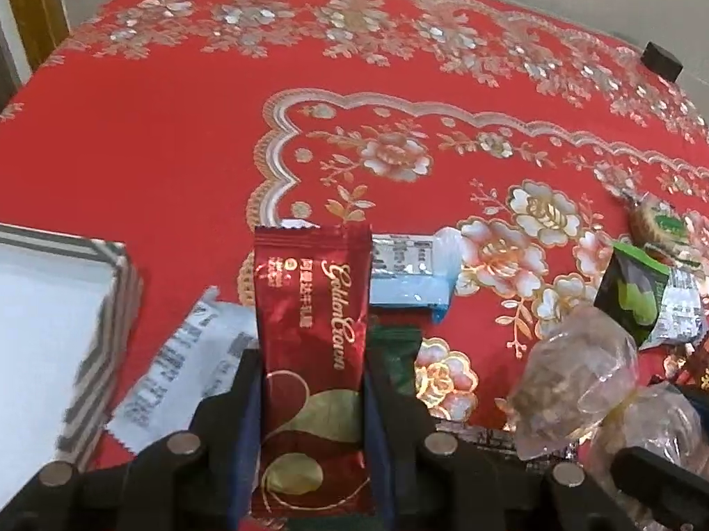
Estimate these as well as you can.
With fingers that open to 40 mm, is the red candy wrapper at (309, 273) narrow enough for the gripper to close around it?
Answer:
Yes.
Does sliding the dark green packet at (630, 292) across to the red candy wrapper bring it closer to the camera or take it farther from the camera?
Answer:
Closer.
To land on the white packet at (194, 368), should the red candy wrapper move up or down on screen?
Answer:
Down.
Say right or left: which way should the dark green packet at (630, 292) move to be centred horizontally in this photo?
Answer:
Left.
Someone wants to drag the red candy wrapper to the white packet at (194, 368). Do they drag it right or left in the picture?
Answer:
Left.
